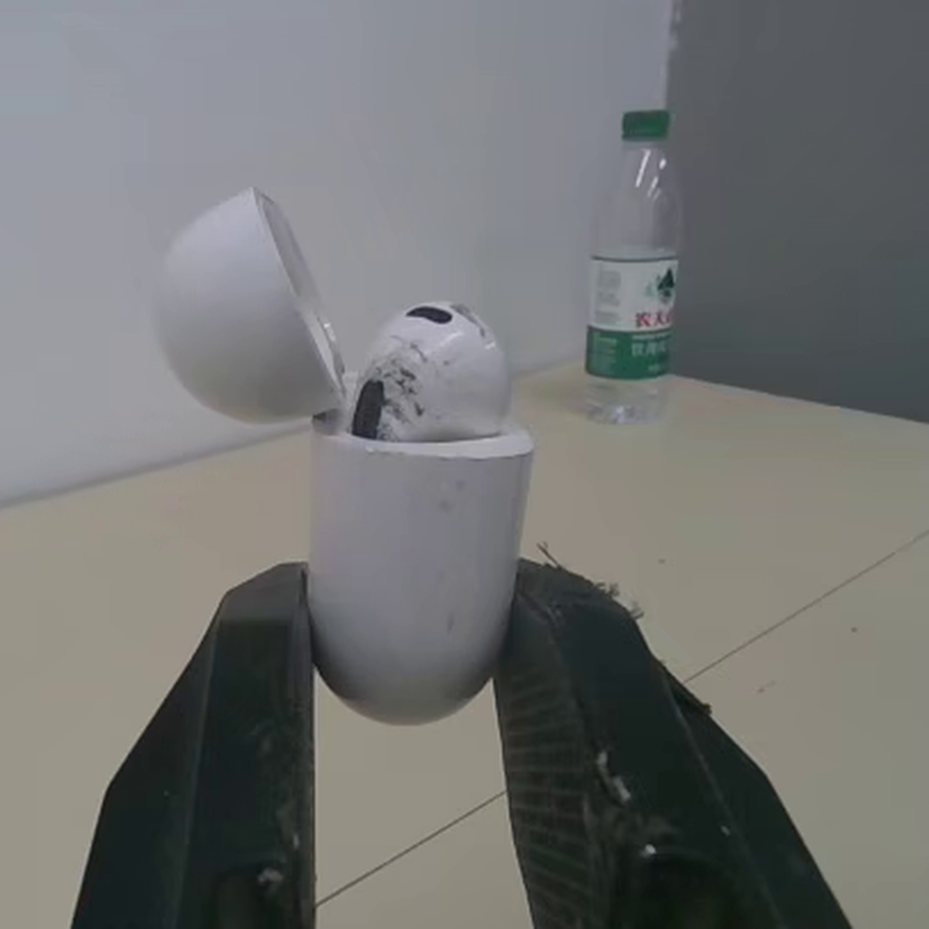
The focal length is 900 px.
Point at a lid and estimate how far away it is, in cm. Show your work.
Location: (249, 345)
Edge pixels: (201, 217), (276, 418)
Size in the image = √((276 - 201)² + (418 - 217)²) = 215 px
Real size ≈ 1.8 cm
Depth = focal length × real size / size in the image = 900 × 1.8 / 215 = 7.5 cm
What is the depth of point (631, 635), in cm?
7.5
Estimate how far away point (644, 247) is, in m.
0.685
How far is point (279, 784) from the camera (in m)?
0.064
